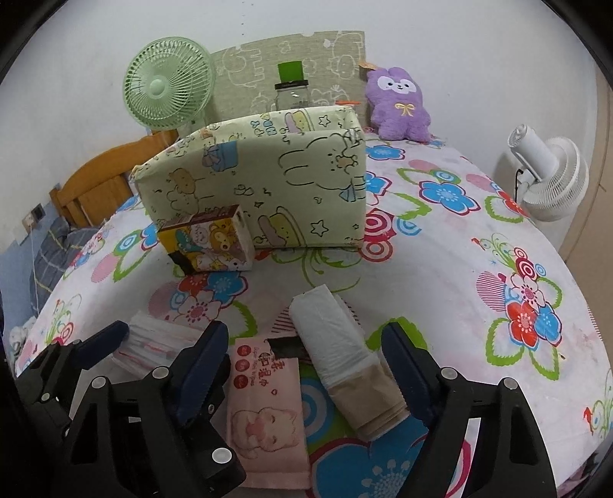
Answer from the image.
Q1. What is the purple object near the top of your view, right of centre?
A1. A purple plush toy

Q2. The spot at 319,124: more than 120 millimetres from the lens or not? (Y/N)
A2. Y

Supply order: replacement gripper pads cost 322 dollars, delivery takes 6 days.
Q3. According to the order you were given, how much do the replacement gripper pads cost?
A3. 322 dollars

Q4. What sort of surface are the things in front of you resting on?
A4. A table with a floral tablecloth

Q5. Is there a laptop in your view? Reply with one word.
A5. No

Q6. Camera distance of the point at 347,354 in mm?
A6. 115

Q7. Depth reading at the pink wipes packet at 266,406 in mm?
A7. 102

